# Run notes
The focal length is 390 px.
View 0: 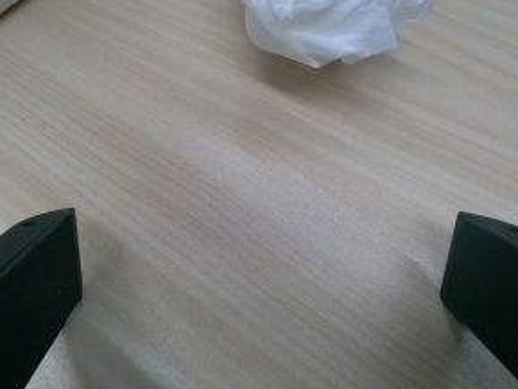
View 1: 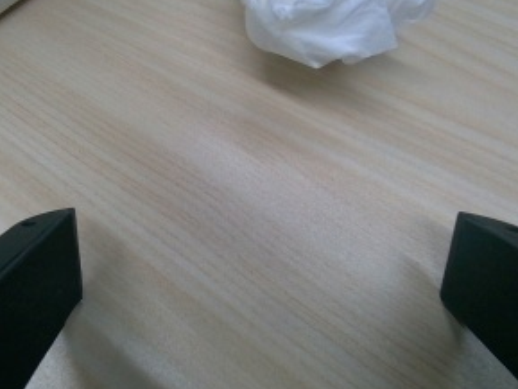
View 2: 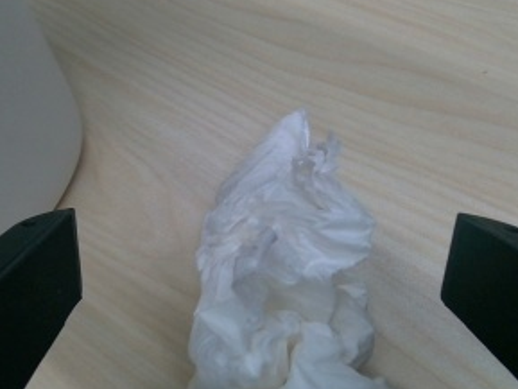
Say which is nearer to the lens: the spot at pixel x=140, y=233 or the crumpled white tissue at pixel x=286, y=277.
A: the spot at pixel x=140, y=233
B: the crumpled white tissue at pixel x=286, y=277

B

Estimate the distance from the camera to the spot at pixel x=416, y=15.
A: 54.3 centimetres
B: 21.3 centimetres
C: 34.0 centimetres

B

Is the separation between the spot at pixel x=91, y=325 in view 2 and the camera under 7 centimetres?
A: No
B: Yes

A

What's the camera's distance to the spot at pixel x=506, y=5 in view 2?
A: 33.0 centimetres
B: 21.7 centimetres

B

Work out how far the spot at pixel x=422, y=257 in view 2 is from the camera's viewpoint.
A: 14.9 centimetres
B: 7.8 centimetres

A

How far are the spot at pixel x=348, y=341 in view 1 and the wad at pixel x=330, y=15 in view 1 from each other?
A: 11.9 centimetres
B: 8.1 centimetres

B

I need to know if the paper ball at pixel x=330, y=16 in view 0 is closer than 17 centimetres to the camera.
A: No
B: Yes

B

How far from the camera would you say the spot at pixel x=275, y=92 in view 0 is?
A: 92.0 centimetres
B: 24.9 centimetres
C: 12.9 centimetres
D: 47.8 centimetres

C

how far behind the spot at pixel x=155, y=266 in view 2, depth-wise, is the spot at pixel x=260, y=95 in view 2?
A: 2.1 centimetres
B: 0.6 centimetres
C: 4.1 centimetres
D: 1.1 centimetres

C

